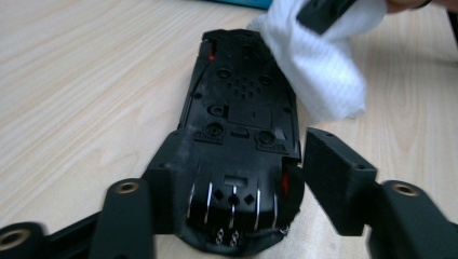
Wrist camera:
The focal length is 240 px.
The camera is 13.3 cm above the tabletop.
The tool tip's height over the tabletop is 4.0 cm.
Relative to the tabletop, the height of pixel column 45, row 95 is 0.0 cm.
